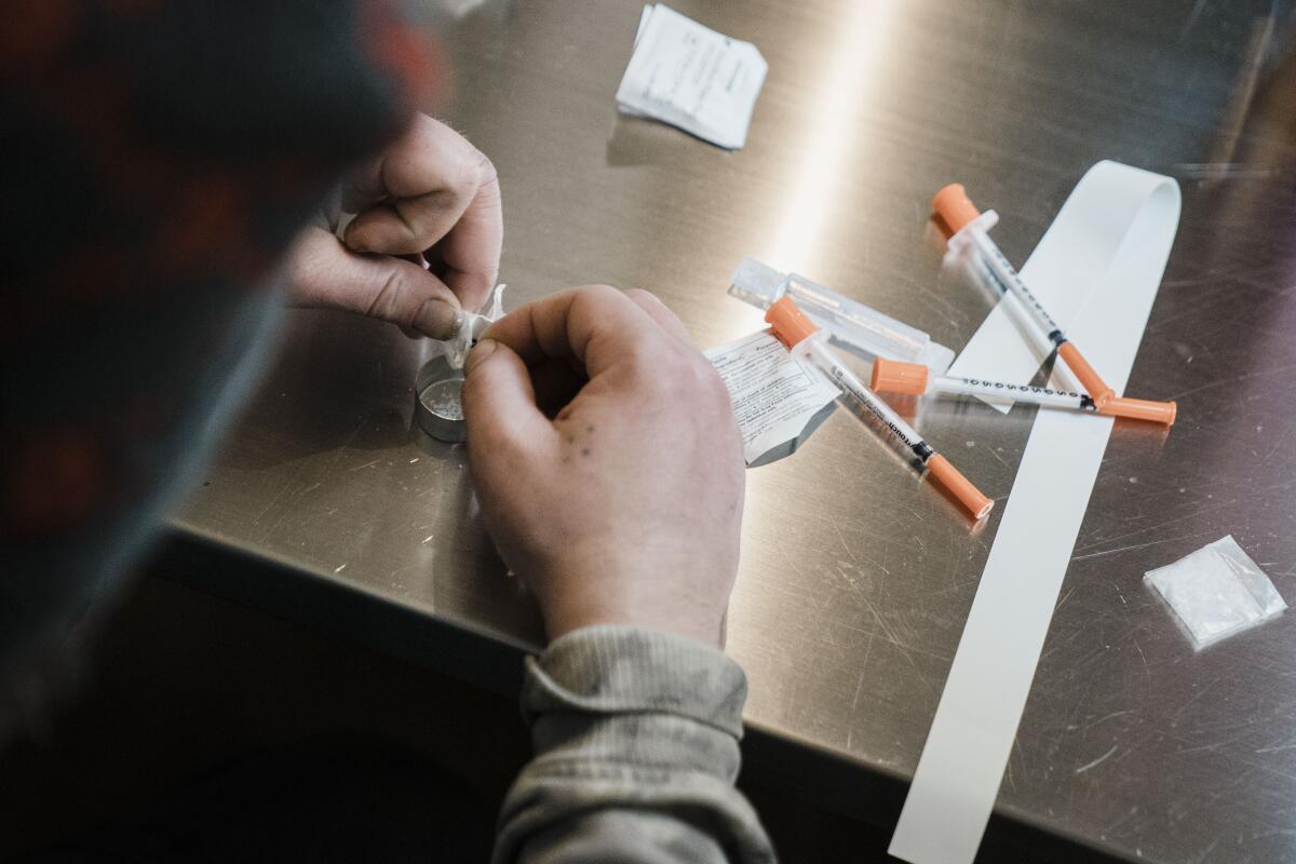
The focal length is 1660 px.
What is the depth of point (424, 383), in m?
0.66
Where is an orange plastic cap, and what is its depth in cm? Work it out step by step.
Position in the image: (1141, 409)
Opposite edges: (1101, 407), (1175, 414)
Apparent size = √((1175 - 1101)² + (414 - 407)²) = 74 px
Physical size ≈ 3.2 cm
Depth = focal length × physical size / apparent size = 1660 × 3.2 / 74 = 71.8 cm
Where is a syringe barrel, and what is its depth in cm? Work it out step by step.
Position in the image: (1012, 393)
Opposite edges: (932, 381), (1093, 403)
Apparent size = √((1093 - 932)² + (403 - 381)²) = 162 px
Physical size ≈ 6.8 cm
Depth = focal length × physical size / apparent size = 1660 × 6.8 / 162 = 69.7 cm
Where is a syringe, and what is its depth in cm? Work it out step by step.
Position in the image: (1013, 391)
Opposite edges: (874, 374), (1174, 413)
Apparent size = √((1174 - 874)² + (413 - 374)²) = 303 px
Physical size ≈ 12.7 cm
Depth = focal length × physical size / apparent size = 1660 × 12.7 / 303 = 69.6 cm
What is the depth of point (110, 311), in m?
0.37
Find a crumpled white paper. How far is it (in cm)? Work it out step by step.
Position in the image: (770, 394)
Opposite edges: (744, 337), (795, 448)
Apparent size = √((795 - 744)² + (448 - 337)²) = 122 px
Physical size ≈ 5.0 cm
Depth = focal length × physical size / apparent size = 1660 × 5.0 / 122 = 68.0 cm
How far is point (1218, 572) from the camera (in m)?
0.66
